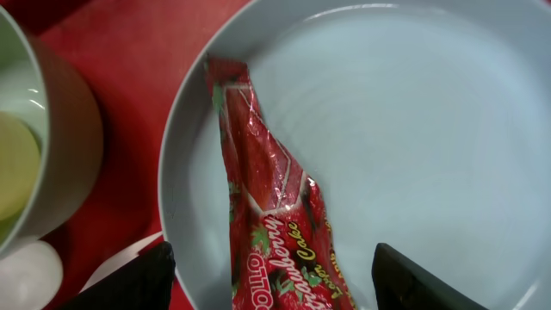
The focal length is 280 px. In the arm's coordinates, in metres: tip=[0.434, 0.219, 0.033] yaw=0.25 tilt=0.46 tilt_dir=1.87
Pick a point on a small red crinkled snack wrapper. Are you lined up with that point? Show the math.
Small red crinkled snack wrapper: at (286, 272)
Where the gripper would land: (274, 238)
Error right in the image ≈ 0.005 m
Error up in the image ≈ -0.014 m
Image right, in the arm's axes = (cos(yaw), sin(yaw)) = (cos(0.25), sin(0.25)) = (0.969, 0.247)
Image up, in the arm's axes = (-sin(yaw), cos(yaw)) = (-0.247, 0.969)
Move = error right × image right + error up × image up = 0.005 × (0.969, 0.247) + (-0.014) × (-0.247, 0.969) = (0.008, -0.012) m
Target = tip + move = (0.434, 0.219) + (0.008, -0.012) = (0.442, 0.207) m
Distance to move = √(0.008² + (-0.012)²) = 0.014 m
Lined up (within 0.02 m)? 0.014 < 0.02, so yes
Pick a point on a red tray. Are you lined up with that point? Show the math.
Red tray: at (133, 42)
Where the gripper would land: (274, 238)
Error right in the image ≈ -0.073 m
Error up in the image ≈ 0.093 m
Image right, in the arm's axes = (cos(yaw), sin(yaw)) = (cos(0.25), sin(0.25)) = (0.969, 0.247)
Image up, in the arm's axes = (-sin(yaw), cos(yaw)) = (-0.247, 0.969)
Move = error right × image right + error up × image up = -0.073 × (0.969, 0.247) + 0.093 × (-0.247, 0.969) = (-0.094, 0.072) m
Target = tip + move = (0.434, 0.219) + (-0.094, 0.072) = (0.340, 0.291) m
Distance to move = √((-0.094)² + 0.072²) = 0.118 m
Lined up (within 0.02 m)? 0.118 ≥ 0.02, so no
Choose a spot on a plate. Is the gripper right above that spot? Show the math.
Plate: at (402, 85)
Where the gripper would land: (274, 238)
Error right in the image ≈ 0.060 m
Error up in the image ≈ 0.067 m
Image right, in the arm's axes = (cos(yaw), sin(yaw)) = (cos(0.25), sin(0.25)) = (0.969, 0.247)
Image up, in the arm's axes = (-sin(yaw), cos(yaw)) = (-0.247, 0.969)
Move = error right × image right + error up × image up = 0.060 × (0.969, 0.247) + 0.067 × (-0.247, 0.969) = (0.042, 0.080) m
Target = tip + move = (0.434, 0.219) + (0.042, 0.080) = (0.476, 0.299) m
Distance to move = √(0.042² + 0.080²) = 0.090 m
Lined up (within 0.02 m)? 0.090 ≥ 0.02, so no
